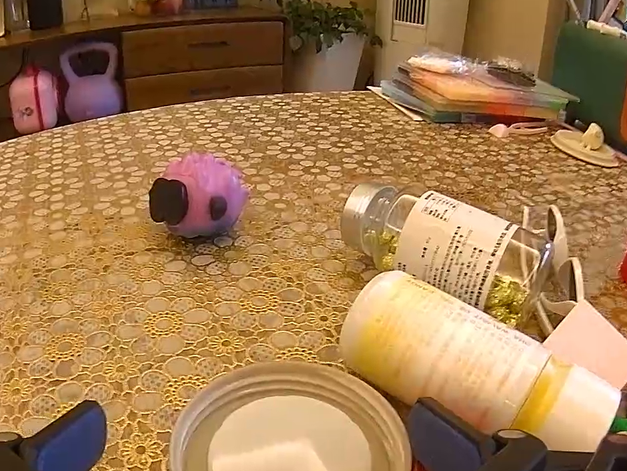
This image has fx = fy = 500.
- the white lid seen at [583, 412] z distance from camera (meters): 0.134
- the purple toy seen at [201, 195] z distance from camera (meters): 0.270
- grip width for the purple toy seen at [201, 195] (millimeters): 51
